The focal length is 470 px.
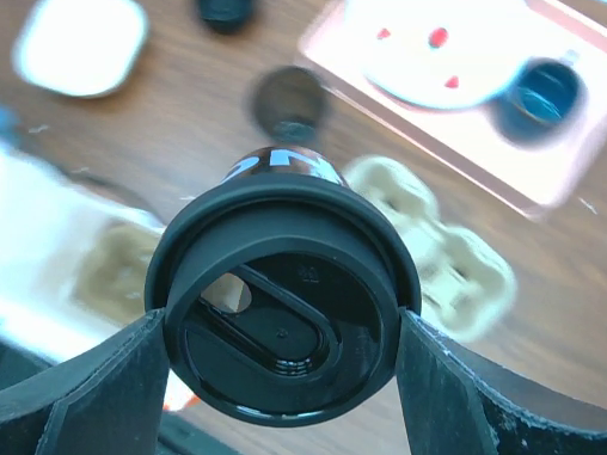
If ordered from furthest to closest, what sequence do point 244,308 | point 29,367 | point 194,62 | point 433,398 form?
1. point 194,62
2. point 29,367
3. point 244,308
4. point 433,398

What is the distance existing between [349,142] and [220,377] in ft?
1.585

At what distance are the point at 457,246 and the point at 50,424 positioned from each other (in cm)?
48.1

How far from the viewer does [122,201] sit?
59.0 centimetres

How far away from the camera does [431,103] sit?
22.45 inches

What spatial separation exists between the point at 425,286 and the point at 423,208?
87mm

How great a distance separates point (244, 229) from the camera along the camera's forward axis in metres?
0.127

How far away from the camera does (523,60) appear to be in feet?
1.915

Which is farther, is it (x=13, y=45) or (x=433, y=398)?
(x=13, y=45)

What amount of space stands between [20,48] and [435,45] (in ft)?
1.837

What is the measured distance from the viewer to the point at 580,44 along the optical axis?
59.7cm

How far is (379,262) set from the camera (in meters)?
0.136

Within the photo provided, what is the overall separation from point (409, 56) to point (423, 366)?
1.802 ft

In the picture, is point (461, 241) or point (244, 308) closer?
point (244, 308)

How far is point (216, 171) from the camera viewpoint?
23.38 inches

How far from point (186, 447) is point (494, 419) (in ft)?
1.730

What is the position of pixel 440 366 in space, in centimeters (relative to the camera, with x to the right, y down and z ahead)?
(2.8, 2.8, 9.5)

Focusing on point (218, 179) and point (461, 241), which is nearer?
point (461, 241)

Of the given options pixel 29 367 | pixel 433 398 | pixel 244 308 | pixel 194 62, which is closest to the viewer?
pixel 433 398

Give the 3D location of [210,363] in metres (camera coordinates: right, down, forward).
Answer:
(-0.029, 0.042, 0.142)

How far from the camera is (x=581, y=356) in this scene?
523 mm

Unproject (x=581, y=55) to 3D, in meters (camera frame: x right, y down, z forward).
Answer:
(0.338, -0.209, 0.592)

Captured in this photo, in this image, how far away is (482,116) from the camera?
577 millimetres
